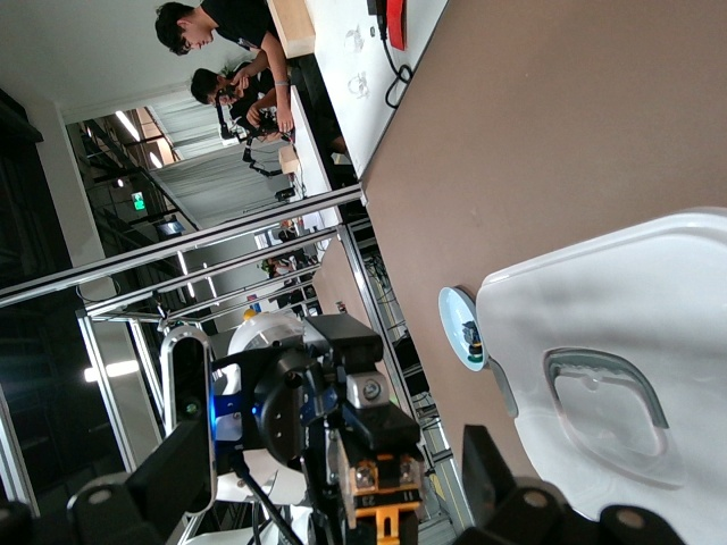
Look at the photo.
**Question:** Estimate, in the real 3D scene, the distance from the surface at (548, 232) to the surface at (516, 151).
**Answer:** ~11.5 cm

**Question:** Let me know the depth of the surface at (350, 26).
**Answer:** ~102.7 cm

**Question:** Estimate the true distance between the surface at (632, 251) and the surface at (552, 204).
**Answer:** ~32.1 cm

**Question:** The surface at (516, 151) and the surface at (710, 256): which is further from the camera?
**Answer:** The surface at (516, 151)

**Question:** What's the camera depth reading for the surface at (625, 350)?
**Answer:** ~27.3 cm

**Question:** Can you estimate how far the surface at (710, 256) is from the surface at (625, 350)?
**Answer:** ~9.1 cm

